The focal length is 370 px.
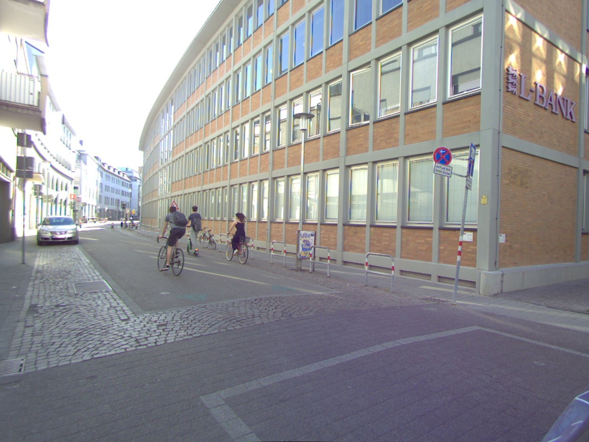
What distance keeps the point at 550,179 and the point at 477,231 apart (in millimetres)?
3505

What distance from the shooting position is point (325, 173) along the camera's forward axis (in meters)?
13.9

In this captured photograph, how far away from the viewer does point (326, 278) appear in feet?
32.4

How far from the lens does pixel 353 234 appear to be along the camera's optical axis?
12.4 meters

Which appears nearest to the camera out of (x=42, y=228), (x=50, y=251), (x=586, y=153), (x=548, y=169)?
(x=548, y=169)

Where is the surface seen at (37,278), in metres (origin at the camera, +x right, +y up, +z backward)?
(-6.08, -1.30, -8.64)

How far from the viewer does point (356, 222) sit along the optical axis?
12.3 meters

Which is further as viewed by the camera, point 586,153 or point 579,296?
point 586,153

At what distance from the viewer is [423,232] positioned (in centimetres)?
1014

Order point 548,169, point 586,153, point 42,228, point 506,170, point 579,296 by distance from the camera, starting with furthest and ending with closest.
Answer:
point 42,228
point 586,153
point 548,169
point 506,170
point 579,296

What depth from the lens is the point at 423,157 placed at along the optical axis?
10284 millimetres

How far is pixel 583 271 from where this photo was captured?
1118cm

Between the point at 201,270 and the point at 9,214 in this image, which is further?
the point at 9,214

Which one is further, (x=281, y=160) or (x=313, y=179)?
(x=281, y=160)

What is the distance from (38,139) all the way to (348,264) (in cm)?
3959

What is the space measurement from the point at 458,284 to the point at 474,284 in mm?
362

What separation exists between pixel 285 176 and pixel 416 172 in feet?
22.1

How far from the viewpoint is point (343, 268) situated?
39.4 feet

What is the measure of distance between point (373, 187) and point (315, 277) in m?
3.66

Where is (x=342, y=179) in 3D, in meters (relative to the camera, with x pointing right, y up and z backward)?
(1.68, 1.39, -12.80)

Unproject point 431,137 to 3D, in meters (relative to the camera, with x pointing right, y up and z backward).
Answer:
(3.75, 2.20, -9.96)

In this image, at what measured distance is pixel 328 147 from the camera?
13.6 metres

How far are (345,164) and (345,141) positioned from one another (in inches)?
29.7
